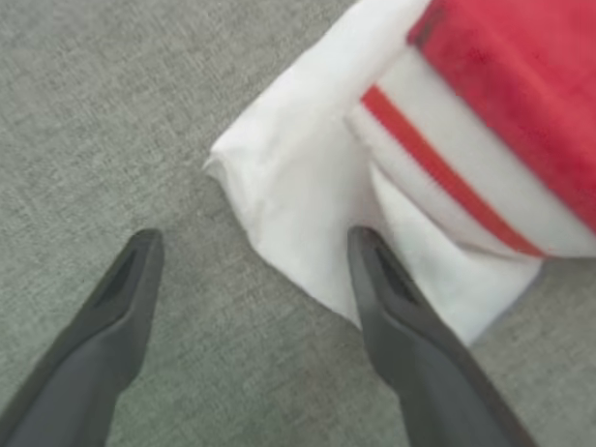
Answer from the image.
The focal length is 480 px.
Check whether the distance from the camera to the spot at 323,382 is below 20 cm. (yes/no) Yes.
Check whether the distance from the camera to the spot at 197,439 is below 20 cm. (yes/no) Yes.
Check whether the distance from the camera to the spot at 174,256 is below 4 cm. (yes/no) No.
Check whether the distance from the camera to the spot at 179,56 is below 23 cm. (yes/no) Yes.
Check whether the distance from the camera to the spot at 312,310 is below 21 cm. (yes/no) Yes.
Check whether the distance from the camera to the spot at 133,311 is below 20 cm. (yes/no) Yes.
